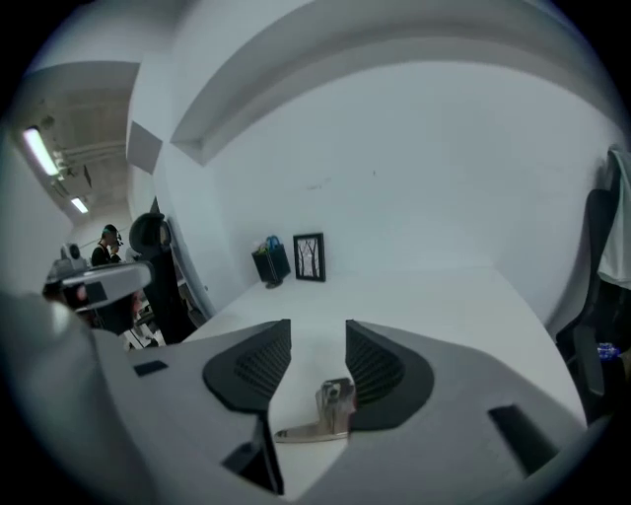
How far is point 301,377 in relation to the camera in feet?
0.667

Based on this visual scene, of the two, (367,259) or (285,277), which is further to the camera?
(285,277)

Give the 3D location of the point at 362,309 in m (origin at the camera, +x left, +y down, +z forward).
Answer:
(-0.107, 0.141, 0.325)

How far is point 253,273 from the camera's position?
28.02 inches

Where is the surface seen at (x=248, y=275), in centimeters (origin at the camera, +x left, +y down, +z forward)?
(35.5, 14.1, 73.6)

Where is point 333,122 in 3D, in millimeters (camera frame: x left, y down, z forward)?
(-47, -347, 336)

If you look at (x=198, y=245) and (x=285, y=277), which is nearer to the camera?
(x=285, y=277)

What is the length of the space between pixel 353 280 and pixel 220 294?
68.6 cm

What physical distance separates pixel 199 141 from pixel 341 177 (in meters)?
0.796

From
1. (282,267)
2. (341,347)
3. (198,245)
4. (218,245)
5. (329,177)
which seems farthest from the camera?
(218,245)

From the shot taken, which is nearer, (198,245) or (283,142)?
(283,142)

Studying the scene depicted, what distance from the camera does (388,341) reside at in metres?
0.070

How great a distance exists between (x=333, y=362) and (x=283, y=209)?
1.515 ft

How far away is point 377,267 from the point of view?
1.446 ft

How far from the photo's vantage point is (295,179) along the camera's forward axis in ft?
1.460

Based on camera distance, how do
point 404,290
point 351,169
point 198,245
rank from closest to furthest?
point 404,290
point 351,169
point 198,245

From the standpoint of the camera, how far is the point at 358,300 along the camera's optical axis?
35.6 centimetres

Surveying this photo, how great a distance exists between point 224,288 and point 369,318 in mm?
744

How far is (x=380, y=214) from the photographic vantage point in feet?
1.259

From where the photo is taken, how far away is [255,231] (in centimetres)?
59.8

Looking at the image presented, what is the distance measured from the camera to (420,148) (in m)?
0.280

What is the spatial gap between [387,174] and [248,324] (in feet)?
1.747

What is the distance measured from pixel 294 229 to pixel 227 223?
0.397 metres
